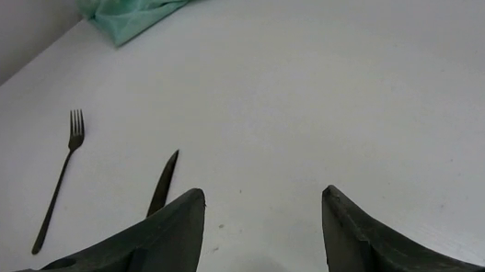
- the knife L/R of the jaws: left
- the knife offset from the fingertips along pointing direction: 16 centimetres
